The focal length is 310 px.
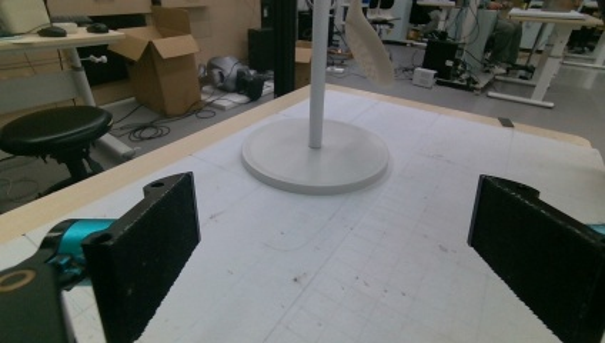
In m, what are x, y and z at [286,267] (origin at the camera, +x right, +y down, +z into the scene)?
(-0.015, 0.085, 0.274)

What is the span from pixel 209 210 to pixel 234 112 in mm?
2108

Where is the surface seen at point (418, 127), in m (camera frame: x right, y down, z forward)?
(0.210, -0.079, 0.560)

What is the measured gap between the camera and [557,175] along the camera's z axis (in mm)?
432

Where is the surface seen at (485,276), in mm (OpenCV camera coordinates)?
(162, 93, 273)

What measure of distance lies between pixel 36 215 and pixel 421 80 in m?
3.39

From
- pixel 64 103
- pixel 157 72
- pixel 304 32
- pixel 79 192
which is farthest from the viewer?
pixel 304 32

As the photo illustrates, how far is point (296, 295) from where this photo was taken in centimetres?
25.1

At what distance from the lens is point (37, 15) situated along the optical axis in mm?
1301

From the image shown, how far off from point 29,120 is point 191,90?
132.6 centimetres

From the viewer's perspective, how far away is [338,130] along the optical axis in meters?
0.50

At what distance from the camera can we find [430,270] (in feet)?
0.91

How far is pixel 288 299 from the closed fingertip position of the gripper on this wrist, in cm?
16.5

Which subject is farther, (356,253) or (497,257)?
(356,253)

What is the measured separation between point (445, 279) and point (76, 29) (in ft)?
5.66

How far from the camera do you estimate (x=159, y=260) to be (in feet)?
0.23

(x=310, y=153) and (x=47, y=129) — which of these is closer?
(x=310, y=153)

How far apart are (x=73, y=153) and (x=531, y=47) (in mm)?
4350

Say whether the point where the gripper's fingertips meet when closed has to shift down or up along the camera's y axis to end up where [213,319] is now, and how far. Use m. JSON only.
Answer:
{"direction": "down", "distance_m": 0.103}

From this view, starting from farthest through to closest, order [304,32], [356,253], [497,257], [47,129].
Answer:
[304,32]
[47,129]
[356,253]
[497,257]

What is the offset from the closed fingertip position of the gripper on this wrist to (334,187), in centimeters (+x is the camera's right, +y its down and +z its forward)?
(2.8, 1.2, 25.4)

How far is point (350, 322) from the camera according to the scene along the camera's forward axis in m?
0.23

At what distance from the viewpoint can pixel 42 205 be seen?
0.34 m

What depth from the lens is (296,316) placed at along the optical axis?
234 mm

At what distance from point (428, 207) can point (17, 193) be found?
174.4 cm

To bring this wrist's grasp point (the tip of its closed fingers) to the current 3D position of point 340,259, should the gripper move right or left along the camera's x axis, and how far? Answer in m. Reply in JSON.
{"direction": "right", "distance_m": 0.025}
